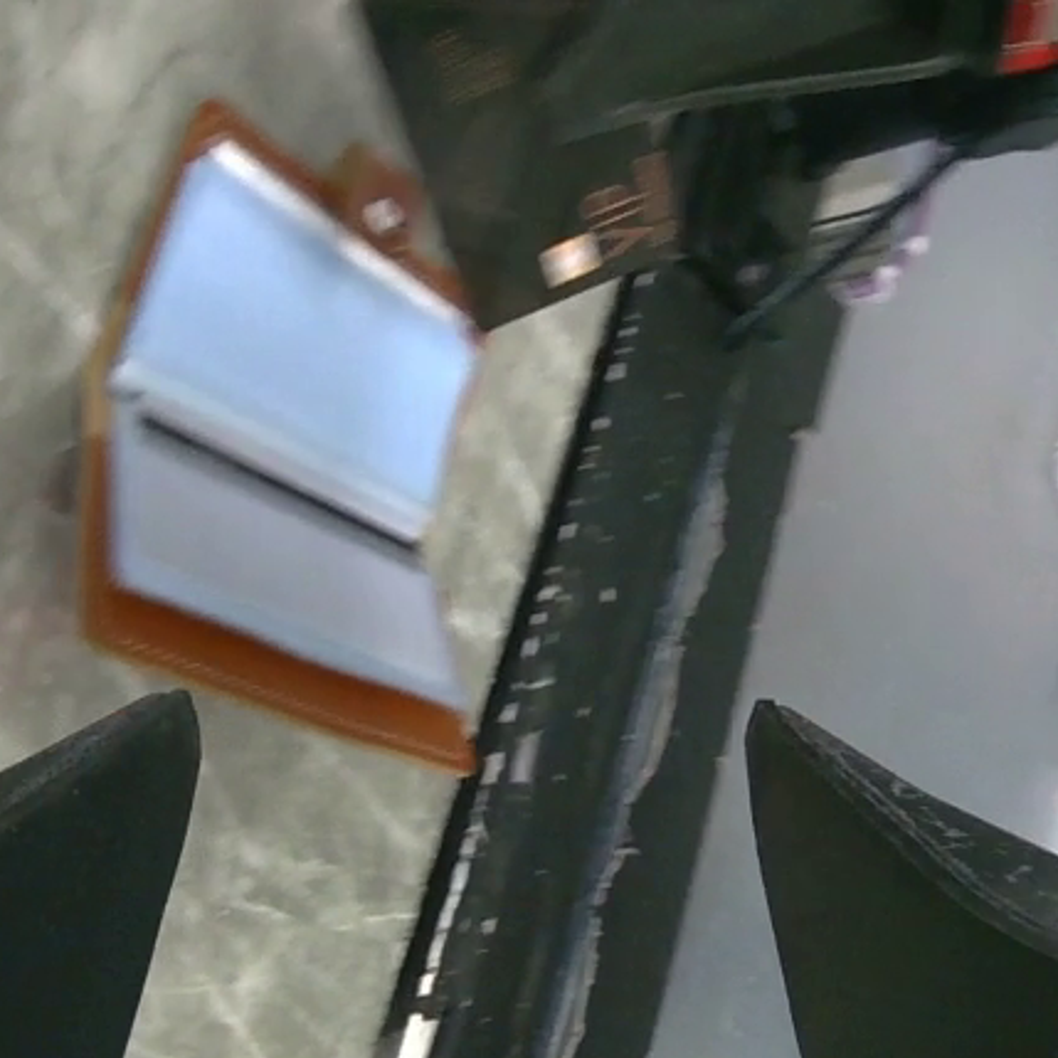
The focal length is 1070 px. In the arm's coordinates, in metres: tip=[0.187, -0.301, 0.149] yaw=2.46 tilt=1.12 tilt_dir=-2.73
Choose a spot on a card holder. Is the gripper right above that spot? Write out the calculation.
Card holder: pixel (156, 635)
Going straight down, the gripper lands at: (88, 685)
Error right in the image ≈ -0.008 m (measured parallel to the ground, though from here the point appears right of the landing spot)
Error up in the image ≈ 0.012 m
Image right, in the arm's axes = (cos(yaw), sin(yaw)) = (cos(2.46), sin(2.46)) = (-0.777, 0.630)
Image up, in the arm's axes = (-sin(yaw), cos(yaw)) = (-0.630, -0.777)
Move = error right × image right + error up × image up = -0.008 × (-0.777, 0.630) + 0.012 × (-0.630, -0.777) = (-0.001, -0.014) m
Goal = tip + move = (0.187, -0.301) + (-0.001, -0.014) = (0.186, -0.315) m
Distance to move = √((-0.001)² + (-0.014)²) = 0.014 m
Lined up (within 0.02 m)? 0.014 < 0.02, so yes
